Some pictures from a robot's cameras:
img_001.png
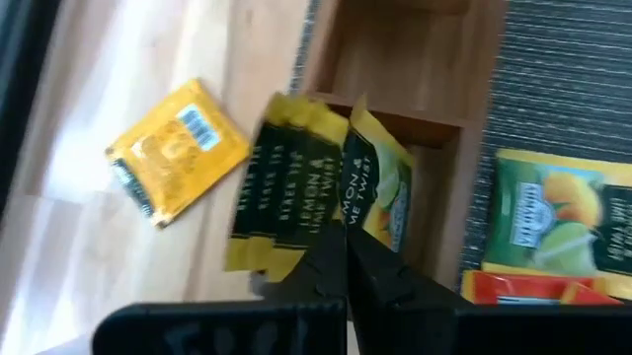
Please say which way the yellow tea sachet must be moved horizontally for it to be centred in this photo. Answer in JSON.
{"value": "right"}
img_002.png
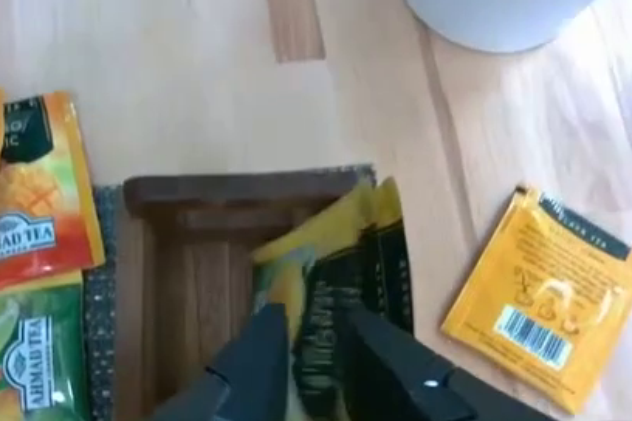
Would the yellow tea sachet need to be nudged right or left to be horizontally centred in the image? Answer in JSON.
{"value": "left"}
